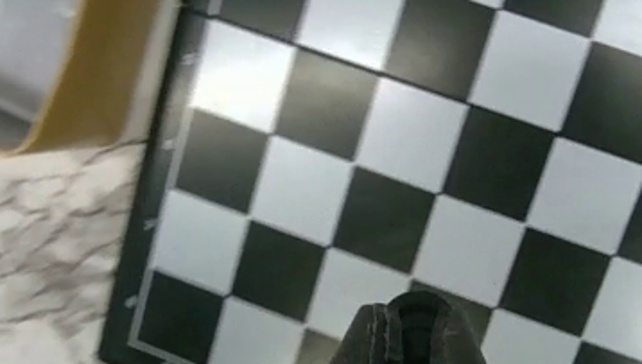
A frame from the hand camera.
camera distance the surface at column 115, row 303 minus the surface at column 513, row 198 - 2 inches
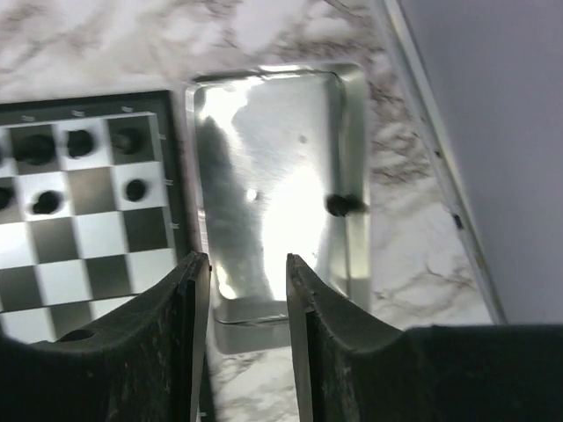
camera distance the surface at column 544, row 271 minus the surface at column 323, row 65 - 2 inches
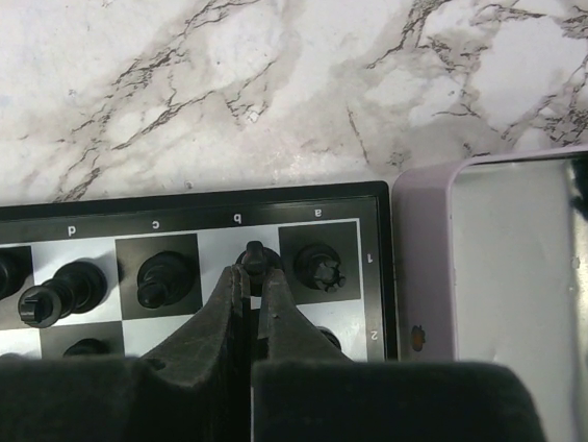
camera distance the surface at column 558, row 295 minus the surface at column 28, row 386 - 7 inches
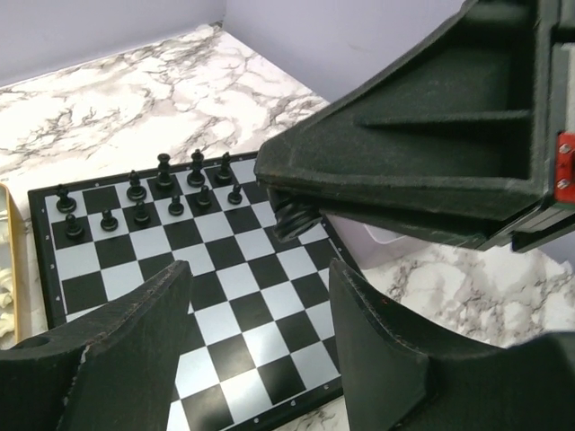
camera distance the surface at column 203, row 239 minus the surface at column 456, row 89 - 10 inches
